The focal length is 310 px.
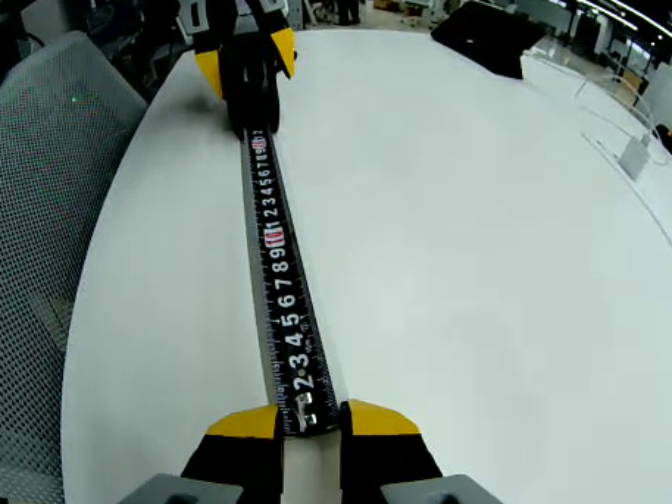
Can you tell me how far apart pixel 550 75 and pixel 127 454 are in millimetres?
878

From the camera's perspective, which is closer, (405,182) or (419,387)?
(419,387)

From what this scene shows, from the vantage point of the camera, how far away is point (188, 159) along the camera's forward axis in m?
0.23

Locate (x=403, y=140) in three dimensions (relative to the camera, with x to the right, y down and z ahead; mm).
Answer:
(60, -97, 254)

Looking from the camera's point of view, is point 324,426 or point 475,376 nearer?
point 324,426

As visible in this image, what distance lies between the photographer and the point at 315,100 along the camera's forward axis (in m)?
0.29

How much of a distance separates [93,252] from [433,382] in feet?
0.75

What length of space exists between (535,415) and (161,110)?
0.43m

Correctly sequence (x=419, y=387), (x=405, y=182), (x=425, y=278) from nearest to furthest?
(x=419, y=387) → (x=425, y=278) → (x=405, y=182)

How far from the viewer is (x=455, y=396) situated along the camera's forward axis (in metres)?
0.13

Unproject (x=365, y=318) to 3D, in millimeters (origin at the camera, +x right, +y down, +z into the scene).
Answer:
(15, 34, 156)

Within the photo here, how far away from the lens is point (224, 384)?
131mm

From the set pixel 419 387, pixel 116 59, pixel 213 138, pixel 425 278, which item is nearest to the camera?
pixel 419 387

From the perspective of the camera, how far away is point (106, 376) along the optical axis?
4.84 inches

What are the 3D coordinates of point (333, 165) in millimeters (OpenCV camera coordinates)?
(-2, -65, 228)

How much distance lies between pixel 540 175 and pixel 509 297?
0.508ft

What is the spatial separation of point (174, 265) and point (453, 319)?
0.535 feet

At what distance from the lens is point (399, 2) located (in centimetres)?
318.5

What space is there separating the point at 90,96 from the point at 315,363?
366mm

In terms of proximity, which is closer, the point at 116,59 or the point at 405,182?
the point at 405,182

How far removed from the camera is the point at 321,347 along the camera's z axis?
0.444ft

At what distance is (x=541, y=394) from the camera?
0.13m

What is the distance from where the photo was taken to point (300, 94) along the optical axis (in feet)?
0.99
